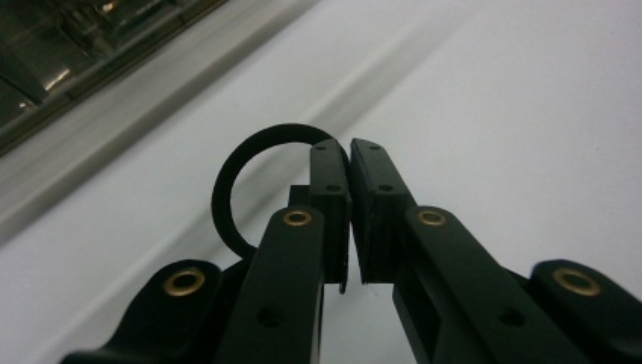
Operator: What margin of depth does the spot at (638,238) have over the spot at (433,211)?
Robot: 6 cm.
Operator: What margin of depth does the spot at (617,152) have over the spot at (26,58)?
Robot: 7 cm.
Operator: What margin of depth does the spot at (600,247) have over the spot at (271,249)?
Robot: 7 cm.
